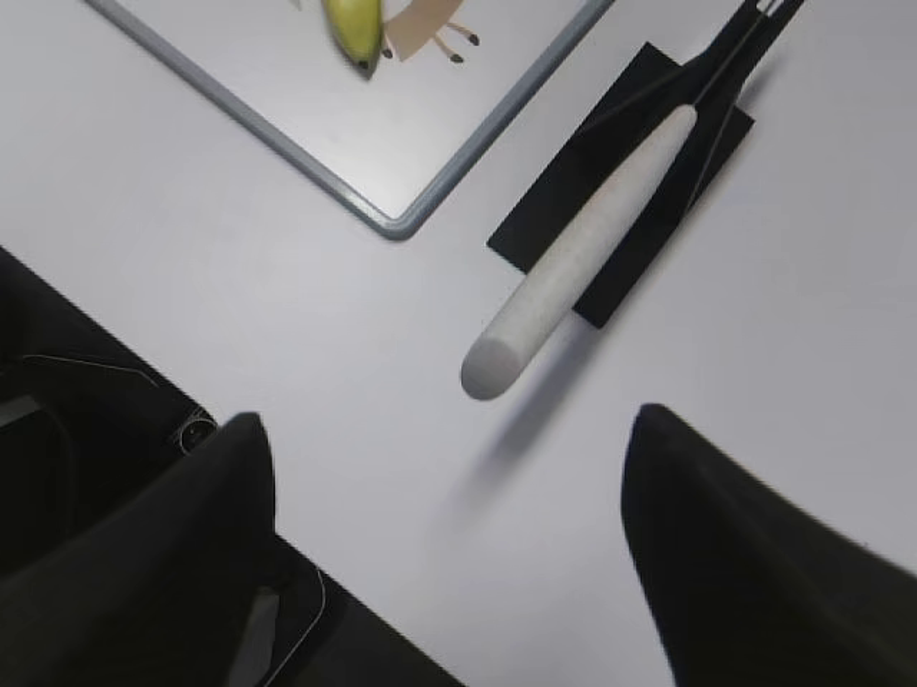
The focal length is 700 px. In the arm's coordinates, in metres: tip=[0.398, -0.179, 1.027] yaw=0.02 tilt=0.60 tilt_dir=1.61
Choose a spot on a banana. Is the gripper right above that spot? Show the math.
Banana: at (354, 20)
Going straight down, the gripper lands at: (452, 447)
Error right in the image ≈ -0.049 m
Error up in the image ≈ 0.217 m
Image right, in the arm's axes = (cos(yaw), sin(yaw)) = (cos(0.02), sin(0.02)) = (1.000, 0.020)
Image up, in the arm's axes = (-sin(yaw), cos(yaw)) = (-0.020, 1.000)
Move = error right × image right + error up × image up = -0.049 × (1.000, 0.020) + 0.217 × (-0.020, 1.000) = (-0.053, 0.216) m
Goal = tip + move = (0.398, -0.179) + (-0.053, 0.216) = (0.345, 0.037) m
Length of the move = √((-0.053)² + 0.216²) = 0.222 m
Lined up (within 0.02 m)? 0.222 ≥ 0.02, so no
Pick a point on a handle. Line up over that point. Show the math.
Handle: at (575, 258)
Going straight down, the gripper lands at: (452, 447)
Error right in the image ≈ 0.041 m
Error up in the image ≈ 0.062 m
Image right, in the arm's axes = (cos(yaw), sin(yaw)) = (cos(0.02), sin(0.02)) = (1.000, 0.020)
Image up, in the arm's axes = (-sin(yaw), cos(yaw)) = (-0.020, 1.000)
Move = error right × image right + error up × image up = 0.041 × (1.000, 0.020) + 0.062 × (-0.020, 1.000) = (0.040, 0.063) m
Goal = tip + move = (0.398, -0.179) + (0.040, 0.063) = (0.438, -0.116) m
Length of the move = √(0.040² + 0.063²) = 0.075 m
Lined up to begin with (within 0.02 m)? 0.075 ≥ 0.02, so no
